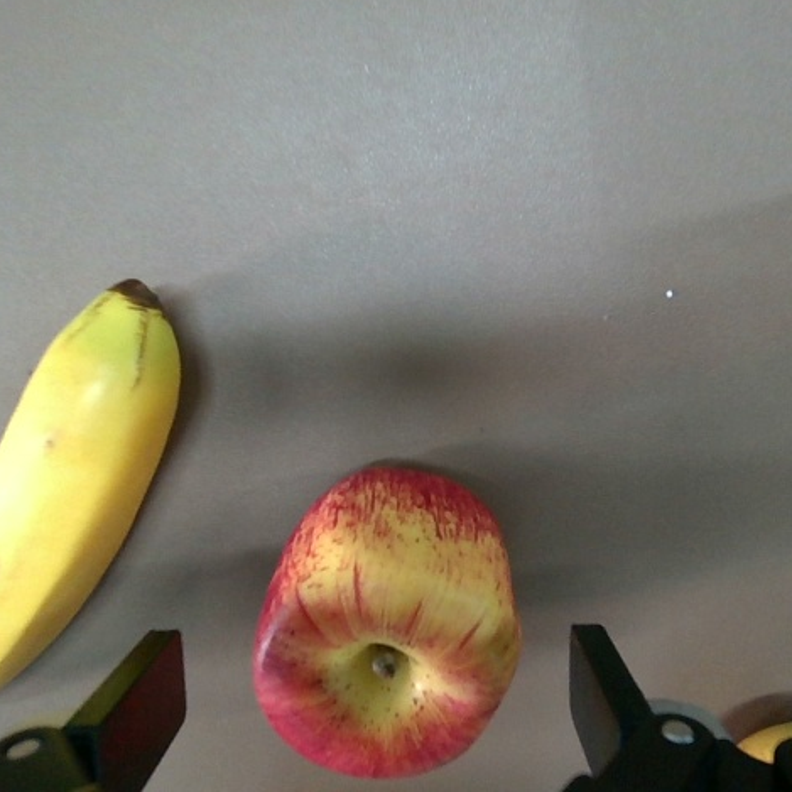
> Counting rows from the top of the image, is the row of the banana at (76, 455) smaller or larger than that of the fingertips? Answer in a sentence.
The row number is smaller for the banana at (76, 455).
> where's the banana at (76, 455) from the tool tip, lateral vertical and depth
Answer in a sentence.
Shift 3.1 in to the left, 1.8 in up and 0.2 in forward.
